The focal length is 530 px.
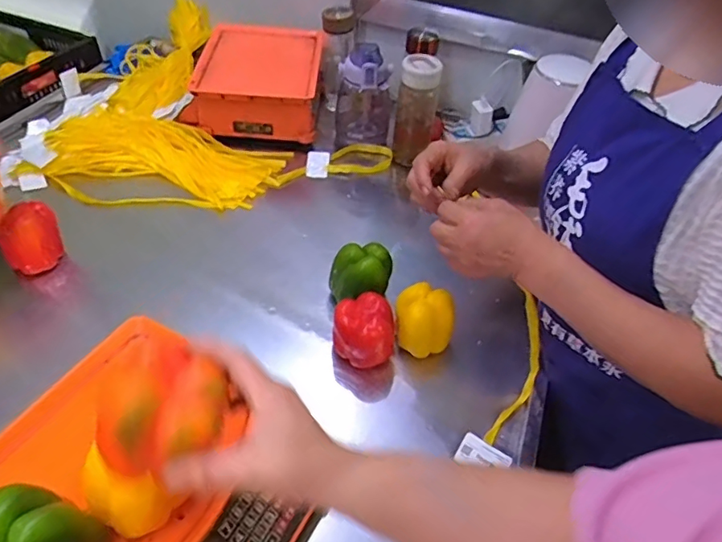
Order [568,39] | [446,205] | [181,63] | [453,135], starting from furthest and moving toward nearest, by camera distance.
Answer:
[181,63], [453,135], [568,39], [446,205]

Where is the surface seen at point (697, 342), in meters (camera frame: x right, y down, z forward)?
(0.307, 0.066, 0.484)

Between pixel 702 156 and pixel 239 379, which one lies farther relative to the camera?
pixel 702 156

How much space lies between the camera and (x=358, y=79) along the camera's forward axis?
1072 mm

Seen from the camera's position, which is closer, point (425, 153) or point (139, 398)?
point (139, 398)

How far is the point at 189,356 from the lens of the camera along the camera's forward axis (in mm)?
376

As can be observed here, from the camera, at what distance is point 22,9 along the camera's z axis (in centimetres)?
168.1

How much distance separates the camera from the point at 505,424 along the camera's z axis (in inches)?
27.01

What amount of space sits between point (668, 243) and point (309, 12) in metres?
1.115

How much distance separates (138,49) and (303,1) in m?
0.436

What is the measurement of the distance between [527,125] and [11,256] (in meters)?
1.027

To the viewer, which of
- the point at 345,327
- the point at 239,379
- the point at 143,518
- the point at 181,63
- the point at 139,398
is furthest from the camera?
the point at 181,63

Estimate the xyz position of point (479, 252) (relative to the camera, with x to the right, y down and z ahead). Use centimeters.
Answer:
(12.7, -2.0, 56.9)

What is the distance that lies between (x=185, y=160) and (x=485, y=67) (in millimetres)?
716

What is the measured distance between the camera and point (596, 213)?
575 millimetres

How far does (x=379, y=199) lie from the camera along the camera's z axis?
126.7 cm

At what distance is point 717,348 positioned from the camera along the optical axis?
1.525ft

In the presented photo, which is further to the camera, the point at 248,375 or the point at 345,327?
the point at 345,327

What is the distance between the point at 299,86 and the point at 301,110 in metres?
0.317

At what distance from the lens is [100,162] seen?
1.033m

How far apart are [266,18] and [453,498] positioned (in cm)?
137.8

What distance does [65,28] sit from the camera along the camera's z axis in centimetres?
159.0

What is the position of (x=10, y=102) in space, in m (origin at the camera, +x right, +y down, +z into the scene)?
(-0.875, -0.421, 1.323)
